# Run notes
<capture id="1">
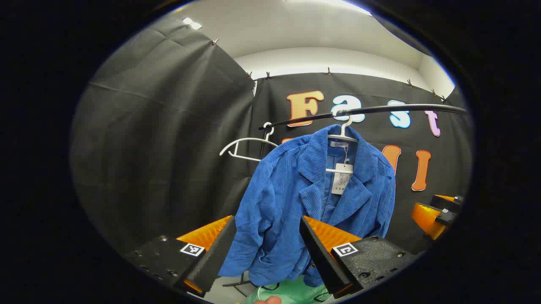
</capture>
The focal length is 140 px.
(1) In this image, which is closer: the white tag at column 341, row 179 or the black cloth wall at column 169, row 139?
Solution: The white tag.
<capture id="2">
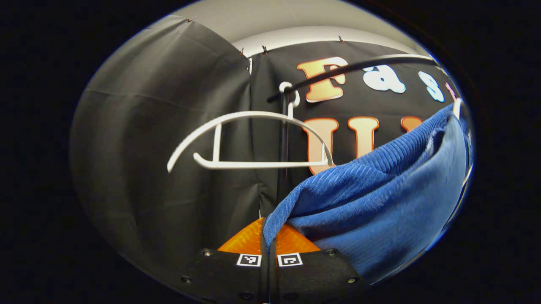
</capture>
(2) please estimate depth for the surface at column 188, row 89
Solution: 40.7 cm.
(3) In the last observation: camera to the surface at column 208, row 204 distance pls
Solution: 46.2 cm.
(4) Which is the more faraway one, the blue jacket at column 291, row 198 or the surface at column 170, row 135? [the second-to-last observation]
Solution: The surface at column 170, row 135.
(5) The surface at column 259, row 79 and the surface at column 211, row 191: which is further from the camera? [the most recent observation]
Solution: The surface at column 259, row 79.
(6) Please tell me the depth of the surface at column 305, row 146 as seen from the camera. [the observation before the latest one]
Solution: 32.7 cm.
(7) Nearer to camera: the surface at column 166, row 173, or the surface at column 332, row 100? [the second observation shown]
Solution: The surface at column 166, row 173.
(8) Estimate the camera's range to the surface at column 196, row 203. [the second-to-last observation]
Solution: 64.8 cm.
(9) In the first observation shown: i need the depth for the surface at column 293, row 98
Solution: 97.7 cm.
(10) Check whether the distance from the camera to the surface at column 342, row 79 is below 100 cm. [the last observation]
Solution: Yep.
